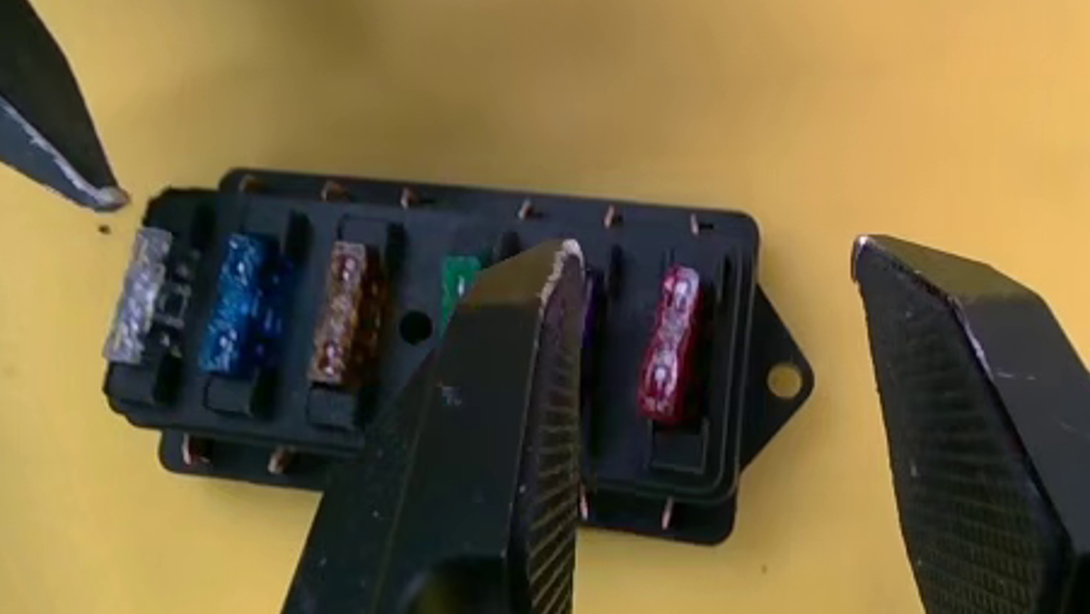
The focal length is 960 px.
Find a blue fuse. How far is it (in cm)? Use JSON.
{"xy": [245, 313], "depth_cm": 13.6}
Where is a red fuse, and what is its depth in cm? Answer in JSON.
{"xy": [670, 351], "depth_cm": 12.8}
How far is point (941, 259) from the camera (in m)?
0.089
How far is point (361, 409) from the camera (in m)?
0.134
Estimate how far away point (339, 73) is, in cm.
17.2
